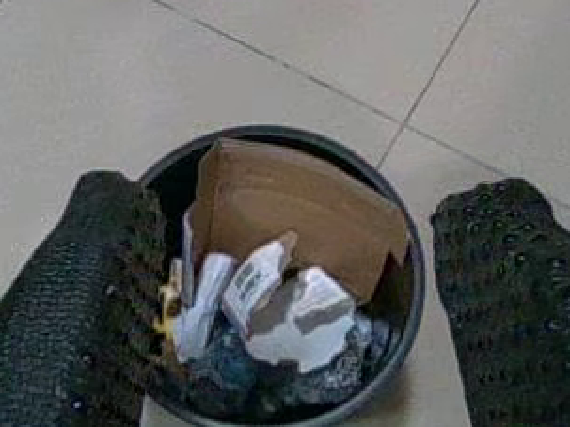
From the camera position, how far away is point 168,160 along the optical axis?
0.618 meters

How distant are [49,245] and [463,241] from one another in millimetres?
50

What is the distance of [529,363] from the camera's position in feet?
0.255

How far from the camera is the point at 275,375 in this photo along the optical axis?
2.222 feet

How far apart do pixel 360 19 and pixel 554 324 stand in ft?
3.033

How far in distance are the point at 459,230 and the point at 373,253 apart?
547 millimetres

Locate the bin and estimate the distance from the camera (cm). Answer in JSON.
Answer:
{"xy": [399, 343], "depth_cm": 57.5}

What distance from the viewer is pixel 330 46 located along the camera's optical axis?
946mm

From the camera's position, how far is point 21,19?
962 millimetres

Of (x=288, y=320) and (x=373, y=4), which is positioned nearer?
(x=288, y=320)

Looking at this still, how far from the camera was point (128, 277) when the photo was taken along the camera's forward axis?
3.16 inches

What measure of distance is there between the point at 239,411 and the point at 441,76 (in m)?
0.477

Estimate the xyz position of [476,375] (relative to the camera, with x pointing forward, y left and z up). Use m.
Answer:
(0.092, -0.022, -0.019)

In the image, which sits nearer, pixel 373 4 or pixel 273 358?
pixel 273 358

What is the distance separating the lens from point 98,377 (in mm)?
69

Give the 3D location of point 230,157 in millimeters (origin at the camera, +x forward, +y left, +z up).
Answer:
(617, 45, 46)

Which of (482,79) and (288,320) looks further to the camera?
(482,79)

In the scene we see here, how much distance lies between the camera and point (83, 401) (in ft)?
0.214
